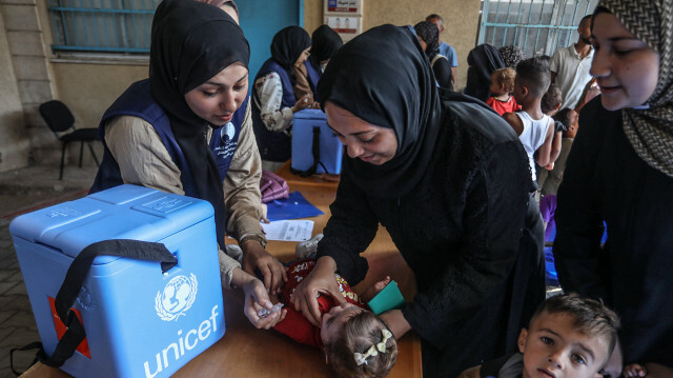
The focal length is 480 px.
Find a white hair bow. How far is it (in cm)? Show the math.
Pixel: (373, 349)
Edge pixels: (357, 363), (391, 333)
Size in the image = sqrt((391 - 357)**2 + (363 - 333)**2) = 45 px
Actual size ~ 9.9 cm
Distance from the camera = focal length * actual size / size in the image = 480 * 9.9 / 45 = 105.6 cm
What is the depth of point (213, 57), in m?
1.21
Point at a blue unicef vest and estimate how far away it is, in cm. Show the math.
Pixel: (161, 123)
Edge pixels: (98, 132), (237, 142)
Size in the image = sqrt((237 - 98)**2 + (142 - 132)**2) = 139 px
Actual size ~ 36.0 cm
Distance from the camera = focal length * actual size / size in the image = 480 * 36.0 / 139 = 124.3 cm
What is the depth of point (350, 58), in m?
1.03
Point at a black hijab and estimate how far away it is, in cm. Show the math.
Pixel: (387, 101)
Edge pixels: (372, 30), (404, 194)
Size in the image = sqrt((404 - 372)**2 + (194 - 30)**2) = 167 px
Actual size ~ 36.6 cm
Distance from the camera = focal length * actual size / size in the image = 480 * 36.6 / 167 = 105.2 cm
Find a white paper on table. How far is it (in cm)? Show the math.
Pixel: (288, 230)
Edge pixels: (264, 231), (312, 229)
Size in the image = sqrt((312 - 264)**2 + (231 - 229)**2) = 48 px
Actual size ~ 16.9 cm
Distance from the camera = focal length * actual size / size in the image = 480 * 16.9 / 48 = 169.0 cm
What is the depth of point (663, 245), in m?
1.01
